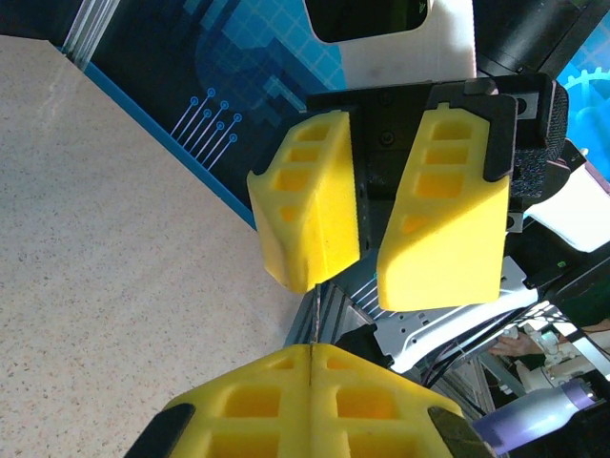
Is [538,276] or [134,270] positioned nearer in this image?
[538,276]

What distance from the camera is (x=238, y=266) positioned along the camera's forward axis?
65.0 cm

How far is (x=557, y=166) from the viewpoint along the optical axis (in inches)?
9.02

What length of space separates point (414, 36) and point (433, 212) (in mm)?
80

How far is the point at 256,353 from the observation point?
0.54 metres

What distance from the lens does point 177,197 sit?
66.4 cm

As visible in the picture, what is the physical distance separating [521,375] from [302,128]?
1.39m

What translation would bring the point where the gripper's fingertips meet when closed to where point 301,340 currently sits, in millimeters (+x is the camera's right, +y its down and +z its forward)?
(-7, 156, 539)

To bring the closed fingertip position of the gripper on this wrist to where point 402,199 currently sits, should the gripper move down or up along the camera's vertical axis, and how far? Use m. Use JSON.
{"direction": "up", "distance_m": 0.041}

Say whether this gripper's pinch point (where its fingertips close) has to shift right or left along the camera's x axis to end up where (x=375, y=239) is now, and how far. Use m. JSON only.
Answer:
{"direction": "right", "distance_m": 0.030}

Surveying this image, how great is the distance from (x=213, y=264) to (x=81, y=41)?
0.56 metres

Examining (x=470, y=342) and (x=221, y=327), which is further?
(x=470, y=342)

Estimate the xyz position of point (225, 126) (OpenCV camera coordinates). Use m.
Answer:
(-0.167, -0.214, 0.777)

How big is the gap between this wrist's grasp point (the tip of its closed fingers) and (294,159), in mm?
63

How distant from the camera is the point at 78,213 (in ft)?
1.60

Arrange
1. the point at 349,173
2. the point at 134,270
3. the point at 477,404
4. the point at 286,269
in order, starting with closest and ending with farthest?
the point at 286,269 → the point at 349,173 → the point at 134,270 → the point at 477,404

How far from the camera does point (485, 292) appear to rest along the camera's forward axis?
0.10 m

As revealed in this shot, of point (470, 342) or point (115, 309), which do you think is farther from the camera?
point (470, 342)

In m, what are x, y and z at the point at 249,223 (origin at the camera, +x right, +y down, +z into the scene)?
(-0.117, -0.010, 0.783)

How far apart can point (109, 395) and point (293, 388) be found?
37.9 cm

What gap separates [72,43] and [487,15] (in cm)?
85.8

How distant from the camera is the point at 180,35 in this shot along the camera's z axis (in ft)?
2.41

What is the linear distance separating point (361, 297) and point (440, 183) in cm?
76.6

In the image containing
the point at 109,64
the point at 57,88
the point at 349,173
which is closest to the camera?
the point at 349,173

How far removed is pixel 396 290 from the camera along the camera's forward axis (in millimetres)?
85

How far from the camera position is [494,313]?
17.28 inches

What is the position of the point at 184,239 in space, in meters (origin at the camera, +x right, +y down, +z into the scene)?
(-0.195, 0.019, 0.599)
